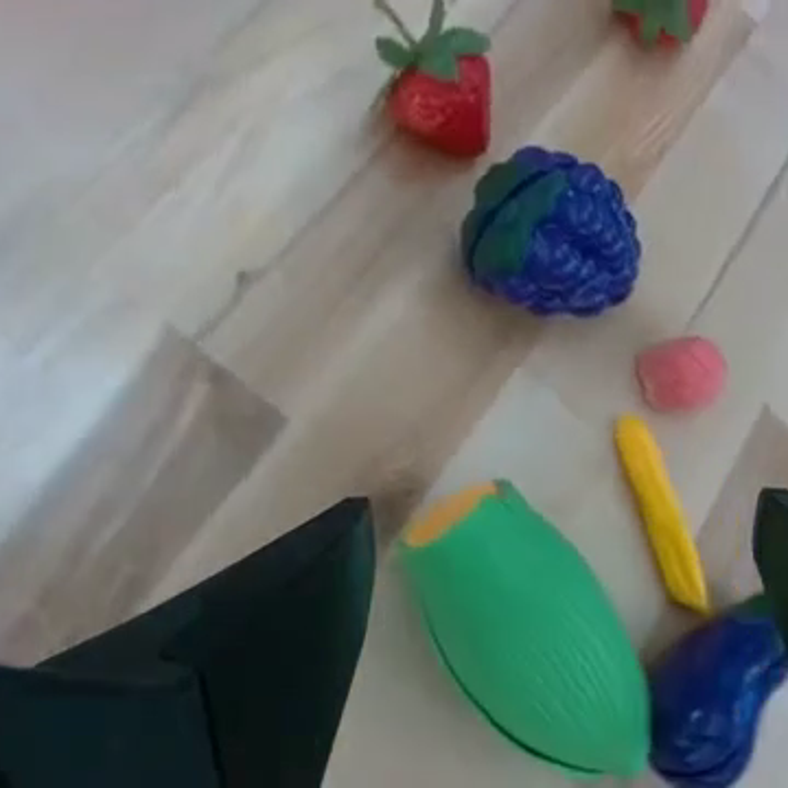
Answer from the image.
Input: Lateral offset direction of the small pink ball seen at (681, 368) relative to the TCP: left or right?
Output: Right, I think.
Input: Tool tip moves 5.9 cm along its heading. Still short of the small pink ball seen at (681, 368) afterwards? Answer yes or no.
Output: Yes.
